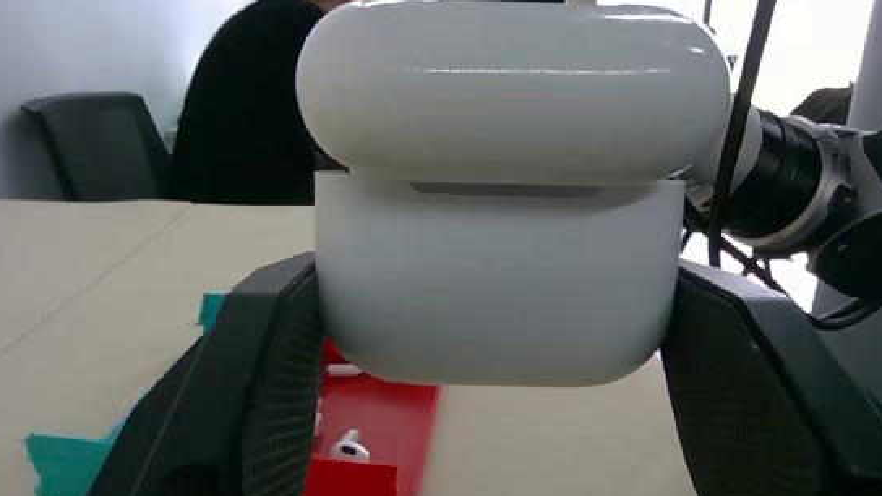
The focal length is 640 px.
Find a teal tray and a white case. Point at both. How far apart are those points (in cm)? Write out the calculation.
Teal tray: pixel (68, 466), depth ~ 26.1 cm
White case: pixel (506, 256), depth ~ 8.3 cm
Gap in the image plane ~ 18.8 cm
Depth gap = 26.1 - 8.3 = 17.8 cm
Straight-line distance = sqrt(gap in the image plane**2 + depth gap**2) = sqrt(18.8**2 + 17.8**2) = 25.9 cm
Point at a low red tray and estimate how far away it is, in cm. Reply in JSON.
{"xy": [368, 466], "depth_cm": 23.5}
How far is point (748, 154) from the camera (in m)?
0.265
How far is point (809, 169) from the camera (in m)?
0.278
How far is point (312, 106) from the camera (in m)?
0.078
